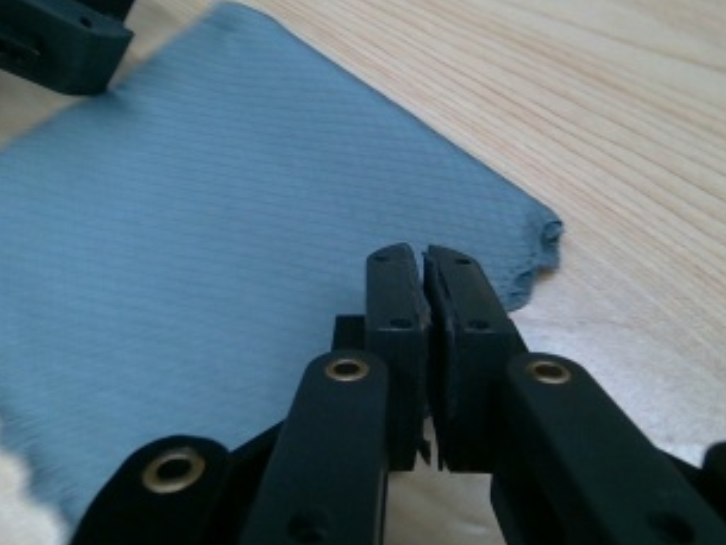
**Question:** Please estimate how far pixel (x=215, y=210) lies from the cloth near (x=205, y=227).
**Answer:** 0.6 centimetres

**Question:** How far off is the cloth near (x=205, y=227) from whoever took this picture?
**Answer:** 13.1 centimetres

**Question:** How much distance separates the camera from pixel (x=660, y=289)?
**Answer:** 11.9 centimetres

